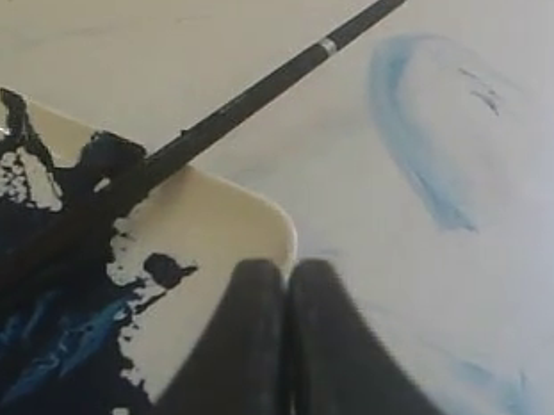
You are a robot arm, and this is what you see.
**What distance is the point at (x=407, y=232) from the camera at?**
36.6 cm.

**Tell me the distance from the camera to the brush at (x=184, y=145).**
36.4 cm.

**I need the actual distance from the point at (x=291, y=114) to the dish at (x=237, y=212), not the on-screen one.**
9.8 cm.

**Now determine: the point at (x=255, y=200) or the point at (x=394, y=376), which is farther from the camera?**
The point at (x=255, y=200).

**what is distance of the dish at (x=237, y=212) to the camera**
34.4 cm.

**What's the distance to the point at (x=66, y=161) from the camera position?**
38.7 cm.

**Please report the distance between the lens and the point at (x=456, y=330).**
32.8 cm.

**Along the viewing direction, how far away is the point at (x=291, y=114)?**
42.7 cm.

